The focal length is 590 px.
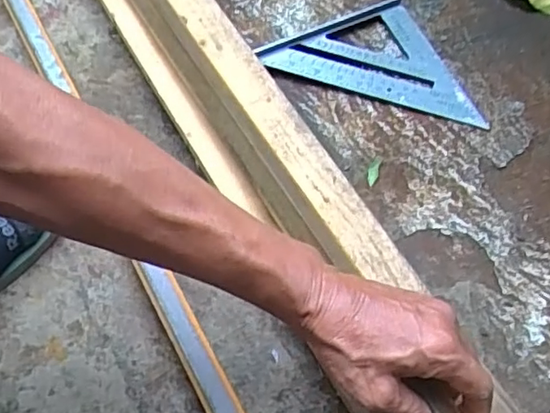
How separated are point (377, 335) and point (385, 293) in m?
0.03

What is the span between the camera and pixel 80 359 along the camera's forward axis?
0.49 meters

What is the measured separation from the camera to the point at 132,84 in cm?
63.5

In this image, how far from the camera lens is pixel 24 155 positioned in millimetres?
276

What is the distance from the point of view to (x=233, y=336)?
494 millimetres

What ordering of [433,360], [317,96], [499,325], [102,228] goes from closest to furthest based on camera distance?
[102,228], [433,360], [499,325], [317,96]

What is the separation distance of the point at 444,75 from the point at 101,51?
1.211ft

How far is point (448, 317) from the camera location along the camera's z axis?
1.179 ft

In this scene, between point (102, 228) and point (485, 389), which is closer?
point (102, 228)

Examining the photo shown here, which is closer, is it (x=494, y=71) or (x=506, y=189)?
(x=506, y=189)

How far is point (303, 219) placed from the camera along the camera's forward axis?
460 millimetres

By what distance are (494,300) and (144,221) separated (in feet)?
1.06

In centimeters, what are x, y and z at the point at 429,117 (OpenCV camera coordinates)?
(15.4, -8.9, 58.4)

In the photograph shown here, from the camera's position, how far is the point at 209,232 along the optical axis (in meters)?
0.32

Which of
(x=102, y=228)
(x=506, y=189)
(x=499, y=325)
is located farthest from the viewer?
(x=506, y=189)

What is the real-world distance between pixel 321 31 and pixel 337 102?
8.7 cm

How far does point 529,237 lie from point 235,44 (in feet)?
1.10

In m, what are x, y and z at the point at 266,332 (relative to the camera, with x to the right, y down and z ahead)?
(-0.007, 0.107, 0.493)

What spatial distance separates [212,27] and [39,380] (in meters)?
0.37

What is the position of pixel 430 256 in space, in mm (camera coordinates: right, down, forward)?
(138, 45, 519)

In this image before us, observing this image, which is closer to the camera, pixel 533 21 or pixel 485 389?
pixel 485 389

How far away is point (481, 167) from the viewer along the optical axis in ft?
1.83

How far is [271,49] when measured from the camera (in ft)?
2.04
